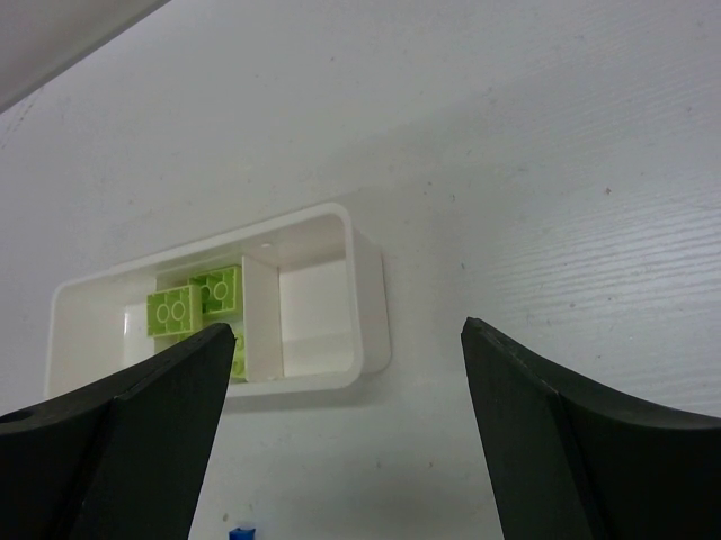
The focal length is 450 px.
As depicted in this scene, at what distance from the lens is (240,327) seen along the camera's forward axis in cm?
33.1

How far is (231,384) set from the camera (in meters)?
0.253

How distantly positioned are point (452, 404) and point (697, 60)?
0.737ft

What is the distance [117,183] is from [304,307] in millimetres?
269

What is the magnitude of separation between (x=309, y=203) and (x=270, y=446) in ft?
0.570

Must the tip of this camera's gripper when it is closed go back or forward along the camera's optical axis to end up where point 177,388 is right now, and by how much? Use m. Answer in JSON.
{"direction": "back", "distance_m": 0.044}

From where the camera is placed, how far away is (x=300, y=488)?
29.0 centimetres

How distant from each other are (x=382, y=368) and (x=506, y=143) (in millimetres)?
155

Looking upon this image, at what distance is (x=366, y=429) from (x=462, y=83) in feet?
0.752

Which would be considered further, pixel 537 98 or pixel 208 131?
pixel 208 131

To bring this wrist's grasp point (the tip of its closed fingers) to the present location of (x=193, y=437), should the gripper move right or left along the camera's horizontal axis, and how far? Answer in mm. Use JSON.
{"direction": "left", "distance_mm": 38}

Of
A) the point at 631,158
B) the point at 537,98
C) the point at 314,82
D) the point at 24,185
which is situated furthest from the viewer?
the point at 24,185

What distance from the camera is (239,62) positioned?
1.280 feet

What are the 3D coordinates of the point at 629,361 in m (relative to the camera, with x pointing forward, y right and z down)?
(0.219, 0.132, 0.044)

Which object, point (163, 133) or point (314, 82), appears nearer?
point (314, 82)

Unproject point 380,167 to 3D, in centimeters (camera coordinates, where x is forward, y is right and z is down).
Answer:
(30.5, 1.2, -7.3)

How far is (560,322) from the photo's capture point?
237mm

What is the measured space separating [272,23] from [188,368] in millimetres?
362

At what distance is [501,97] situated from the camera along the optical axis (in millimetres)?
274

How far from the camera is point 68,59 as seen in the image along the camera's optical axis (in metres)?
0.536

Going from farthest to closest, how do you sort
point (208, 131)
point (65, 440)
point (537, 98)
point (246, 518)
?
point (208, 131)
point (246, 518)
point (537, 98)
point (65, 440)

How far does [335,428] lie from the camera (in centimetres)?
28.6

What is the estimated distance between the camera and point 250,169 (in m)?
0.361

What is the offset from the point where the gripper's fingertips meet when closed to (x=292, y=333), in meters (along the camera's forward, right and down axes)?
(0.159, -0.043, 0.022)

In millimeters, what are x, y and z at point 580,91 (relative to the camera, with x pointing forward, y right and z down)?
(253, 125, -104)

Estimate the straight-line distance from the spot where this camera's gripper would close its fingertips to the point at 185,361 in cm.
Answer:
5.5

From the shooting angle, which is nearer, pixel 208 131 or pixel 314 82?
pixel 314 82
